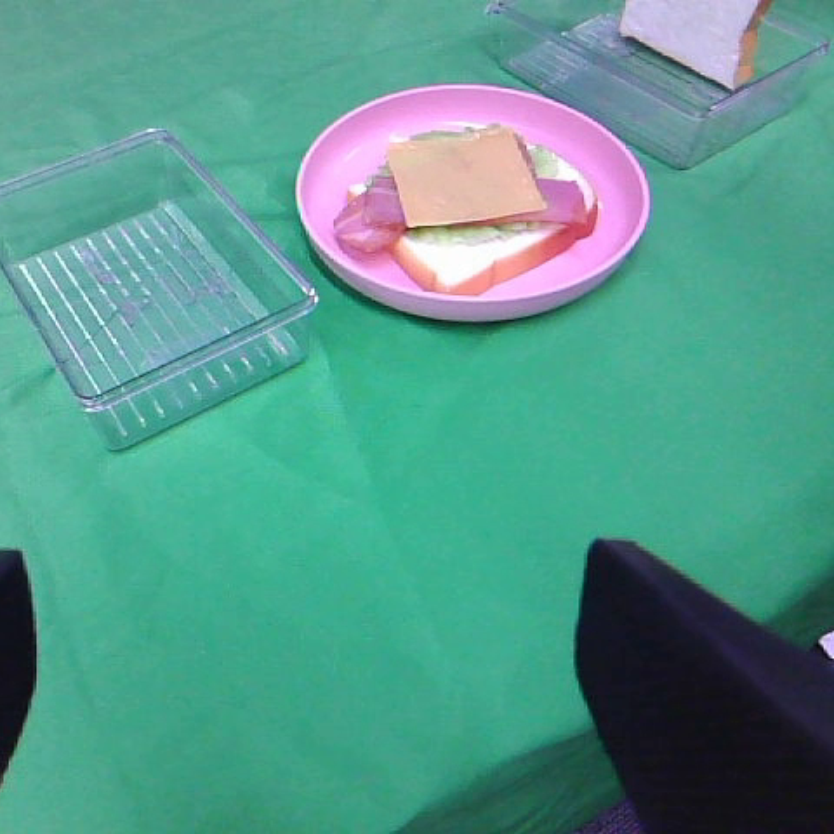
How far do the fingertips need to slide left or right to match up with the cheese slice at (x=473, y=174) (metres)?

Best guess: 0.110 metres to the right.

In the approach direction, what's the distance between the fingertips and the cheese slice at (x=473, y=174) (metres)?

Roughly 0.430 metres.

